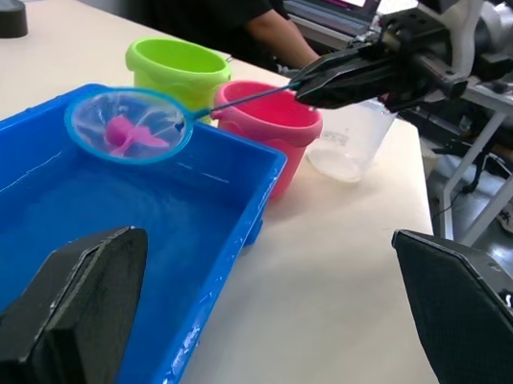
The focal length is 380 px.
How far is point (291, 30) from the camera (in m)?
0.973
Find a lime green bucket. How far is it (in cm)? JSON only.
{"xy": [156, 72], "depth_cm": 35.7}
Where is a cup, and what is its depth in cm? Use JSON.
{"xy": [345, 149], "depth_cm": 45.3}
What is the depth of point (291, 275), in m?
0.303
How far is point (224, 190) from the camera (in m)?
0.337
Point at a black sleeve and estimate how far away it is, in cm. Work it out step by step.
Location: (232, 7)
Edges: (207, 8), (272, 8)
Size in the image = 272 - 207 = 65 px
Actual size: about 16.5 cm
Distance from the camera = focal length * actual size / size in the image = 380 * 16.5 / 65 = 96.5 cm
